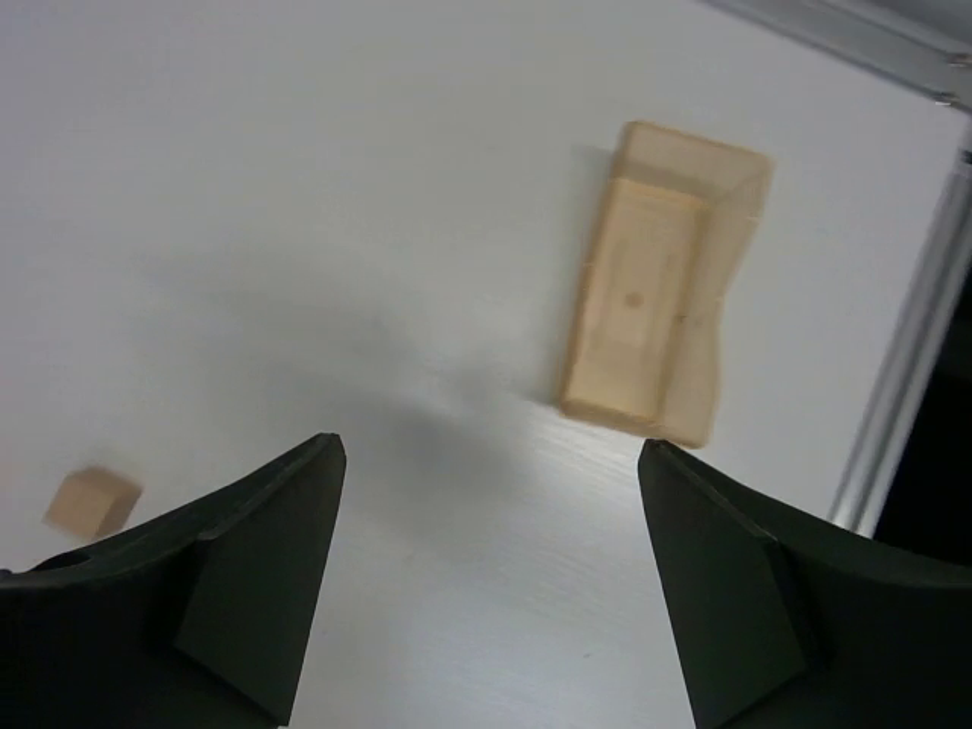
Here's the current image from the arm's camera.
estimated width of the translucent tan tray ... 9 cm.
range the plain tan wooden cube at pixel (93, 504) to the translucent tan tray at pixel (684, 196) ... 39 cm.
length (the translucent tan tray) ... 19 cm.
